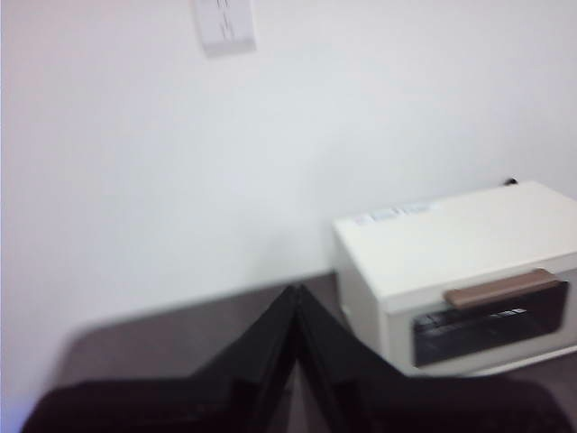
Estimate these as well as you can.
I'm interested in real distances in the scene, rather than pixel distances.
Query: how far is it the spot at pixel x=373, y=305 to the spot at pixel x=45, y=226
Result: 635 millimetres or so.
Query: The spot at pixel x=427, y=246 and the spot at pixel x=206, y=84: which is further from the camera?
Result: The farther one is the spot at pixel x=206, y=84.
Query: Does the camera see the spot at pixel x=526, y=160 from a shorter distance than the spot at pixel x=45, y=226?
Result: No.
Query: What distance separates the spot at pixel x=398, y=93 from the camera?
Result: Approximately 786 millimetres.
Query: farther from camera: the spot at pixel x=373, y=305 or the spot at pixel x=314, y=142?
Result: It would be the spot at pixel x=314, y=142.
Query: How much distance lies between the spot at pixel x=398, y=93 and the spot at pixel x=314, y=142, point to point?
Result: My estimate is 185 millimetres.
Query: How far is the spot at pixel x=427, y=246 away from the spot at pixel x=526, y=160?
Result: 489 millimetres or so.
